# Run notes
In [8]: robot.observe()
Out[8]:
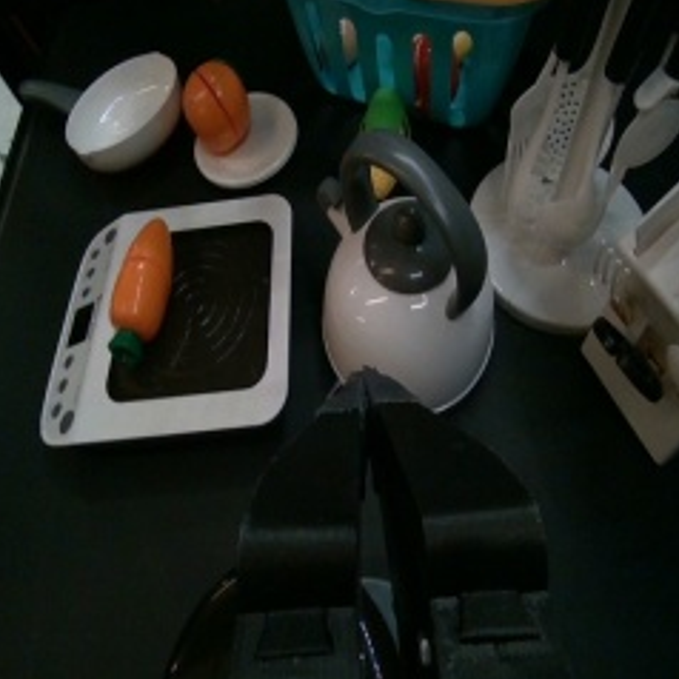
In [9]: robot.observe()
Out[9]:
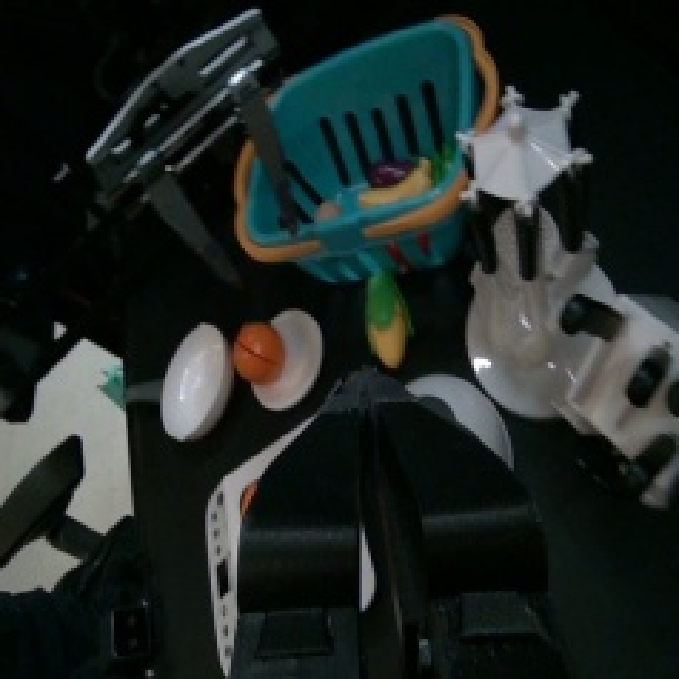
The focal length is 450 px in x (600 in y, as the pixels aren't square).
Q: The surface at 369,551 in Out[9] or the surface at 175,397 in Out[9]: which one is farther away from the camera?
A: the surface at 175,397 in Out[9]
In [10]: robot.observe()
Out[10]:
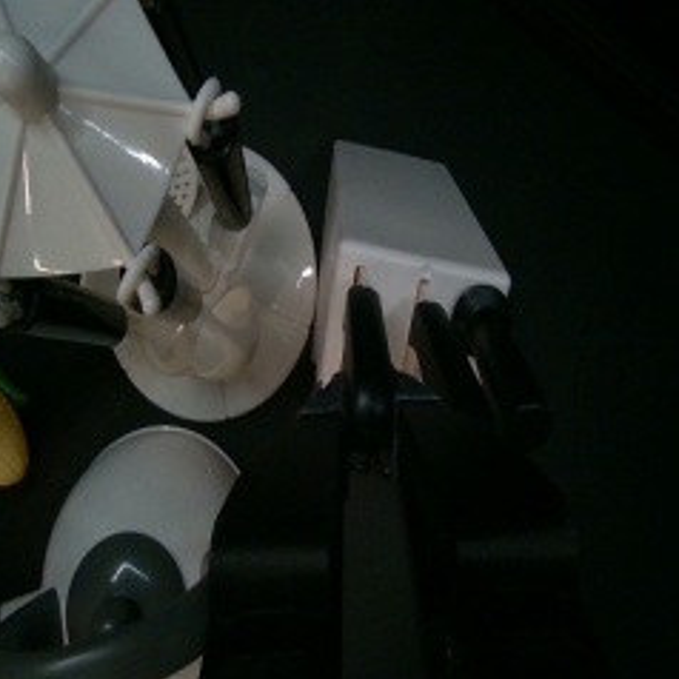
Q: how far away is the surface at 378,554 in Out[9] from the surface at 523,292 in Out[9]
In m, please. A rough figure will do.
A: 0.22 m
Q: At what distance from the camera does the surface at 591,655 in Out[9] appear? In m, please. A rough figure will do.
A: 0.32 m
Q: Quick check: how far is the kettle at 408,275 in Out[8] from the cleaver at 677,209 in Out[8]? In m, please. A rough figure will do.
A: 0.13 m
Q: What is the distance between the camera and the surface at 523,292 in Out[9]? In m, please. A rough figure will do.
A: 0.33 m
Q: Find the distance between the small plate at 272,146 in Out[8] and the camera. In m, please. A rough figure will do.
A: 0.41 m
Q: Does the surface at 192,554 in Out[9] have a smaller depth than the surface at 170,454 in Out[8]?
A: nope
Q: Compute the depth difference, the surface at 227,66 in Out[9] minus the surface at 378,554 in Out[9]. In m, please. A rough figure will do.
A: -0.08 m
